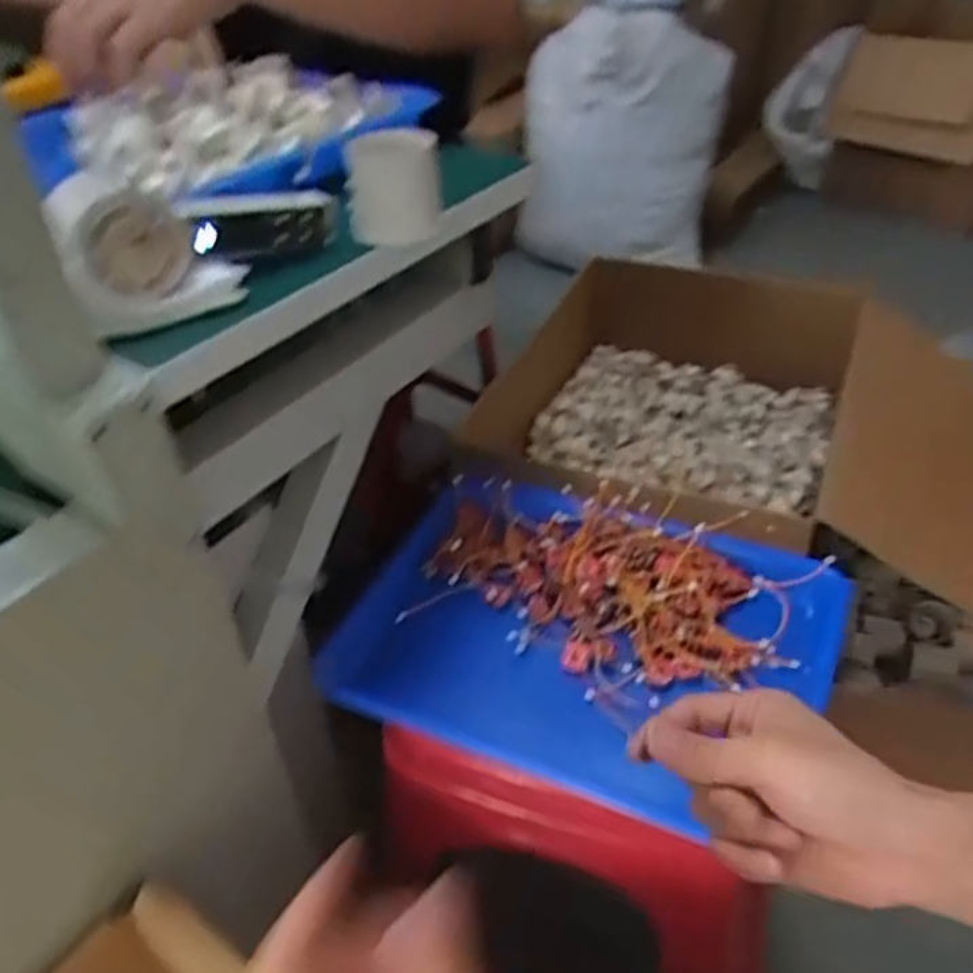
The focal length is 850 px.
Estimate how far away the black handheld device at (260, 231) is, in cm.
48.6
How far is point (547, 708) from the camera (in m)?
0.591
